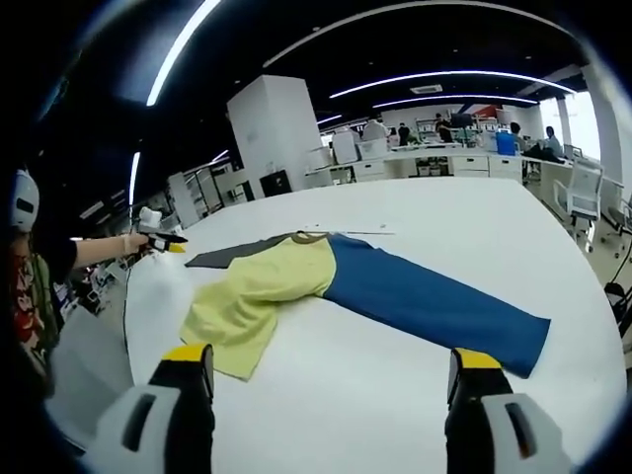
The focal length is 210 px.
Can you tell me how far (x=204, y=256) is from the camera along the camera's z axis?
2.176 feet

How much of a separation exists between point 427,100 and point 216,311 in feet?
21.934

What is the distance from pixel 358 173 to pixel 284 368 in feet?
7.693

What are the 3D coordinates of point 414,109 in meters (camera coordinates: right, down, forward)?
(2.509, -4.152, 4.642)

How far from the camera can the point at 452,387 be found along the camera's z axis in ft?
0.222

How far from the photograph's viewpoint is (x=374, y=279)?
0.314m

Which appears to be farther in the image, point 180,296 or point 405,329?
point 180,296

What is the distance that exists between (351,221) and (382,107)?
21.019ft

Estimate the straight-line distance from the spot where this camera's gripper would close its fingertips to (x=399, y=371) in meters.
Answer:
0.098

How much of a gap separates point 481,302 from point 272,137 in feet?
9.919

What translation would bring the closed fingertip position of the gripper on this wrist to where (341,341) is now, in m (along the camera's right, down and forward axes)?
(0.004, 0.050, 0.102)

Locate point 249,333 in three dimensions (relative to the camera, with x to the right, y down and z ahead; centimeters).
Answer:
(-10.9, 11.3, 26.1)

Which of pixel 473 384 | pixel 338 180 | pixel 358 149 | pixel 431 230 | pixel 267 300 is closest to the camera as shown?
pixel 473 384

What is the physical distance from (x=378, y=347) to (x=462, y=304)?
0.120 metres

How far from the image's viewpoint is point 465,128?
358.4 centimetres

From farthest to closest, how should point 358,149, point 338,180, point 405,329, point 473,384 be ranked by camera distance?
point 338,180 > point 358,149 > point 405,329 > point 473,384

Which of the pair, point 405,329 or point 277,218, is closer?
point 405,329

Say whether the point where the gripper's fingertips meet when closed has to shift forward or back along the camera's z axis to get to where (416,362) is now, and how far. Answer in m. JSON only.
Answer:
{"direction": "forward", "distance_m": 0.048}

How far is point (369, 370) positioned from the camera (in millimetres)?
185

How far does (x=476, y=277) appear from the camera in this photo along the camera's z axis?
247 millimetres

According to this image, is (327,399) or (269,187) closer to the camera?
(327,399)

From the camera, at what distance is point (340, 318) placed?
26.5cm

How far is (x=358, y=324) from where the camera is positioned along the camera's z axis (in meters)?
0.247

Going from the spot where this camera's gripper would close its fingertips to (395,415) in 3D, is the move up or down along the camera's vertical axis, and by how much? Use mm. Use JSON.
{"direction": "down", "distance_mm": 87}

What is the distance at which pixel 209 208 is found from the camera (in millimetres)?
5630

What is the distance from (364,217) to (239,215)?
86.1 centimetres

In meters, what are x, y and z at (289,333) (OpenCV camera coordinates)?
(-0.051, 0.109, 0.262)
